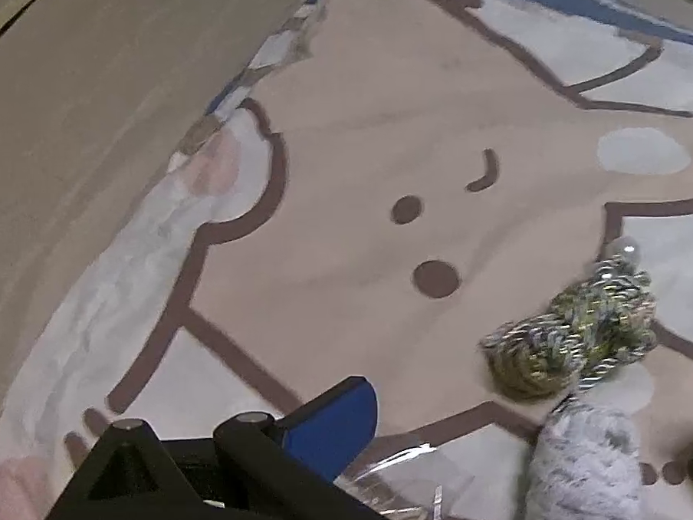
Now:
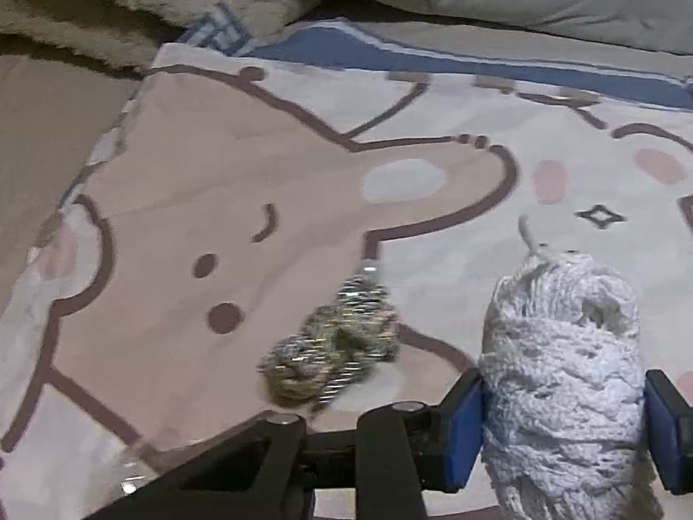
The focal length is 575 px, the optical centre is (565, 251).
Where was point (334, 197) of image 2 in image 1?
[566, 156]
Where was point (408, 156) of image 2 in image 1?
[646, 124]
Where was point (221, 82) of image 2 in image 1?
[428, 2]
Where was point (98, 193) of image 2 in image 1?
[269, 101]
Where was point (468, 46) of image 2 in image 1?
[682, 18]
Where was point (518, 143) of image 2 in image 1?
out of view
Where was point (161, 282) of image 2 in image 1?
[349, 221]
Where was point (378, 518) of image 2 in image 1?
on the gripper
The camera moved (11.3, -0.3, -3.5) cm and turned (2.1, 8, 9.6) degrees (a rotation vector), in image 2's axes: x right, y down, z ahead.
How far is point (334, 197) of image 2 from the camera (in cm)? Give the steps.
In image 1: (566, 156)
Lens distortion: too large to triangulate
Depth by eye ≈ 40.6 cm
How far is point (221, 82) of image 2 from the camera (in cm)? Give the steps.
In image 1: (428, 2)
Lens distortion: too large to triangulate
Depth by eye ≈ 42.1 cm
